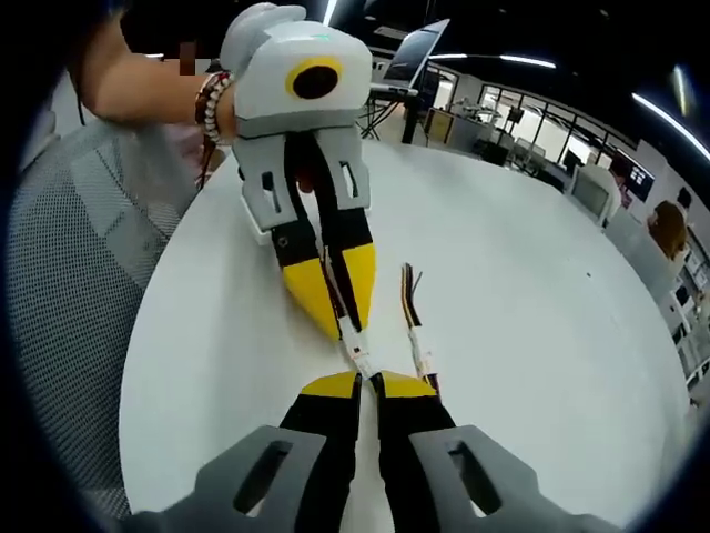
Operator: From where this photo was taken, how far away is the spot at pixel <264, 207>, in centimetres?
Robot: 11.8
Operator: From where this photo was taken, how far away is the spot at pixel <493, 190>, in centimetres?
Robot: 42.5
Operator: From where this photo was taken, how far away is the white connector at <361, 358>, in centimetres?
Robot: 13.4
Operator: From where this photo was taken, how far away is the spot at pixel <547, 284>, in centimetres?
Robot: 22.5
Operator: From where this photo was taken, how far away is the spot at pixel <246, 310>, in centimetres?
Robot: 14.9
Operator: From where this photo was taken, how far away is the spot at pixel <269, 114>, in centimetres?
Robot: 9.2
